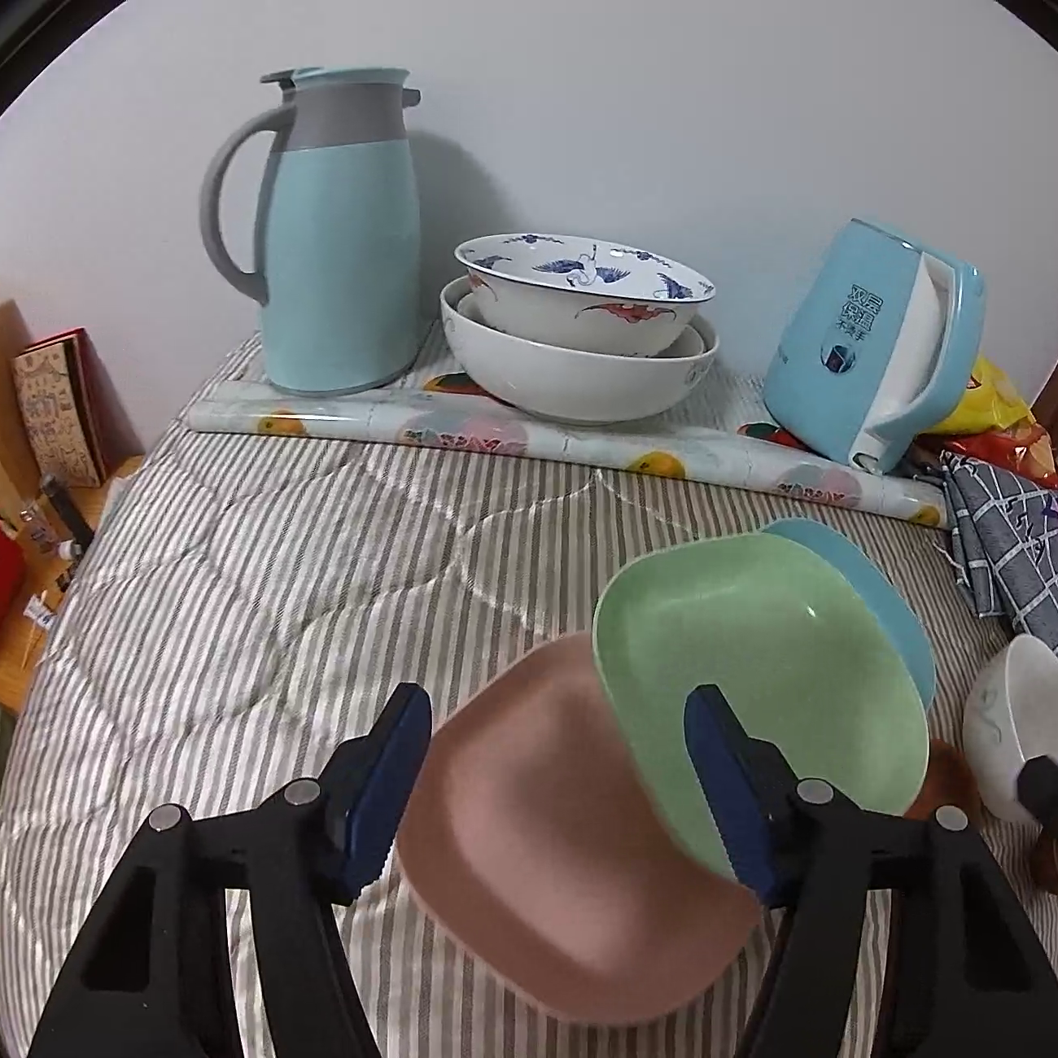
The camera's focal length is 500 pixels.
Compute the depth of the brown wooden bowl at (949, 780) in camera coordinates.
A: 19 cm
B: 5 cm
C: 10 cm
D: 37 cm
A
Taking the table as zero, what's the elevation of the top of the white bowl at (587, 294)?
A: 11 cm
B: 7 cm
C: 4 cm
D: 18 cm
A
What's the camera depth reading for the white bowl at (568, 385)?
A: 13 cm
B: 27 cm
B
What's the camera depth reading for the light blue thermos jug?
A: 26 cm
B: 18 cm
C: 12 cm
A
